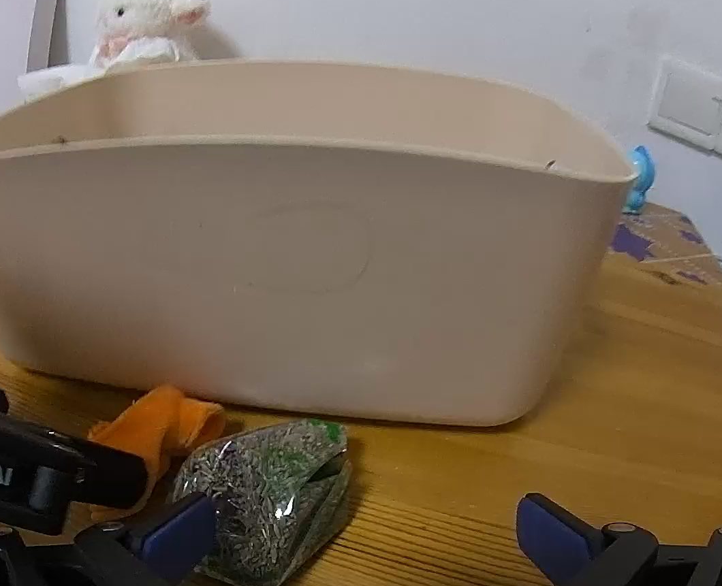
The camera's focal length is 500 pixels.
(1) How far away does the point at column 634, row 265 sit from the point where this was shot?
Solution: 36.9 cm
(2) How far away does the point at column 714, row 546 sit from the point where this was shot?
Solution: 6.9 cm
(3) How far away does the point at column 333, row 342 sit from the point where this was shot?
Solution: 17.4 cm
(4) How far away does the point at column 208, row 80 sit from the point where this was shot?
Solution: 31.6 cm
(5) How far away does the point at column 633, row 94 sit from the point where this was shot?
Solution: 48.0 cm
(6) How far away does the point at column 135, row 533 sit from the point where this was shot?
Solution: 8.4 cm
